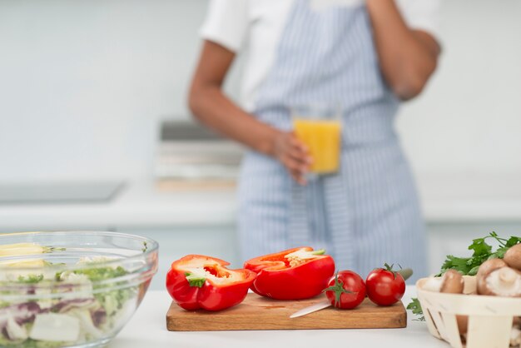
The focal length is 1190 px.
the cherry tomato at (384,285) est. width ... 0.04m
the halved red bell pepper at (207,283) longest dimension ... 0.09m
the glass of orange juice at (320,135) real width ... 0.07m
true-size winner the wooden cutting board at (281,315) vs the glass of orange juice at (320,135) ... the wooden cutting board
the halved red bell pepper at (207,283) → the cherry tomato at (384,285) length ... 0.19m
